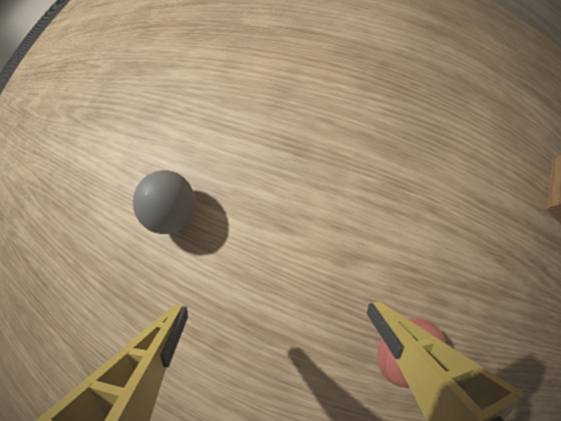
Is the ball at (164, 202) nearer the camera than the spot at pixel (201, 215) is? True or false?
true
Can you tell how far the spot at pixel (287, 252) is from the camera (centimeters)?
16.7 centimeters
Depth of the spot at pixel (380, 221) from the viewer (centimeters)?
16.5 centimeters
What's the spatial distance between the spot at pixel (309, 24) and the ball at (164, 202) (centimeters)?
21.5 centimeters
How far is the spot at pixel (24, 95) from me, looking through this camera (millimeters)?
268 millimeters
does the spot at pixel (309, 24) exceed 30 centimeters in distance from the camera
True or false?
false
